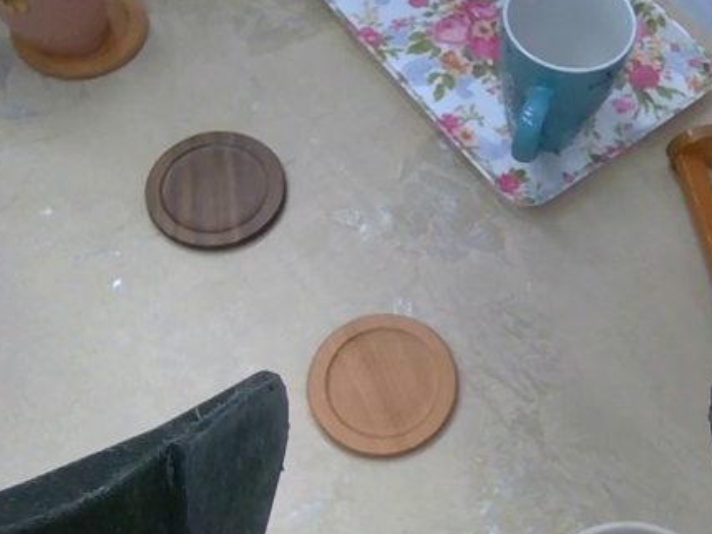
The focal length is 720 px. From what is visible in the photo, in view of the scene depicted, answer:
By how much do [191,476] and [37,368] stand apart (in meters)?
0.397

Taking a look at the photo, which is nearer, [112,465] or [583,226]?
[112,465]

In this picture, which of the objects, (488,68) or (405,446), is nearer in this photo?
(405,446)

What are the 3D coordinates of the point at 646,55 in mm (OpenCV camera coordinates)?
(226, -167, 541)

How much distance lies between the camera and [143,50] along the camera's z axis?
0.571 metres

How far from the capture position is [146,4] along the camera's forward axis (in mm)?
591

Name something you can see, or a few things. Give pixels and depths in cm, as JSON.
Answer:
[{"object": "dark brown wooden coaster", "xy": [216, 189], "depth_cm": 50.9}, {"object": "light blue mug", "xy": [561, 42], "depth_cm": 47.1}, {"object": "floral rectangular tray", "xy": [420, 27], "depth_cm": 56.3}, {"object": "smooth tan wooden coaster", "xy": [380, 383], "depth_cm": 44.1}]

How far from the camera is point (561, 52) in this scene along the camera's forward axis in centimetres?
47.6

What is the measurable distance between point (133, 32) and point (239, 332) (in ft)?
0.813

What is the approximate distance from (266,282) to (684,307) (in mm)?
276

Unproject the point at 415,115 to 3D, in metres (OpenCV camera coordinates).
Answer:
(0.045, -0.110, 0.533)

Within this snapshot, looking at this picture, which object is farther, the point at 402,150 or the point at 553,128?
the point at 402,150

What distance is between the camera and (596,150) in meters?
0.505

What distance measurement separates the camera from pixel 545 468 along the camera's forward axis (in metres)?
0.415

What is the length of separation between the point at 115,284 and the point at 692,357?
0.372 m

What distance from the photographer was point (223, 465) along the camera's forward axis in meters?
0.120

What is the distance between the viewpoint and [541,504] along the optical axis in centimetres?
40.6

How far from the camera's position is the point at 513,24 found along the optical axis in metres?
0.450
